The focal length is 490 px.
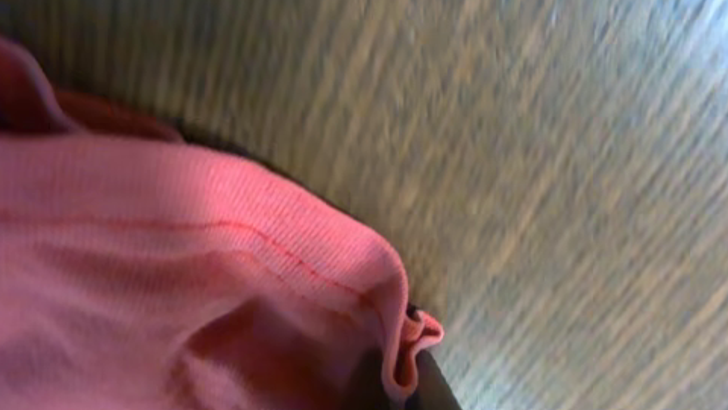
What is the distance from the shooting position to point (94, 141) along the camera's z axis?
0.081 m

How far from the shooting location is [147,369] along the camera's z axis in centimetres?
10.2

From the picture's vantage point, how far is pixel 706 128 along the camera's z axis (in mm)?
67

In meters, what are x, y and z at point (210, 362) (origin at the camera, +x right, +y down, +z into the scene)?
(-0.030, 0.031, 0.099)

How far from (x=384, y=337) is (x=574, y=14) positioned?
0.062 m

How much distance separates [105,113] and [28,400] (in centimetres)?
7.1

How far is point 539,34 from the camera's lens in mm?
65

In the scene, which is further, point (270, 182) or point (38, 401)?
point (38, 401)

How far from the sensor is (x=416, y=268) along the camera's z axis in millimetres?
86

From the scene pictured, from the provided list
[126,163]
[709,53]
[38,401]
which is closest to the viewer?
[709,53]

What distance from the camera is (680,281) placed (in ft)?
0.257

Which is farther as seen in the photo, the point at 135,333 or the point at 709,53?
the point at 135,333

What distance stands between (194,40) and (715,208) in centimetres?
8.3

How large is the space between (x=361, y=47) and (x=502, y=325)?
0.179 ft

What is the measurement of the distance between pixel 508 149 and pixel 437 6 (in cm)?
2.3

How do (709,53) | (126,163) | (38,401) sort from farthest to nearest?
(38,401)
(126,163)
(709,53)

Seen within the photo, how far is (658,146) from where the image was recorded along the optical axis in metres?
0.069

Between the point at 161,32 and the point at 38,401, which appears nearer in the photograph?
the point at 161,32

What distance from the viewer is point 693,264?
77 mm

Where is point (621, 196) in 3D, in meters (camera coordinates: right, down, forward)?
(0.040, -0.001, 0.073)

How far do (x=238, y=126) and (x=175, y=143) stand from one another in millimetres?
11

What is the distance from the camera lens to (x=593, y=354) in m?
0.088

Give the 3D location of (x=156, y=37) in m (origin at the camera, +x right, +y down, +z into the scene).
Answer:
(-0.031, -0.025, 0.075)
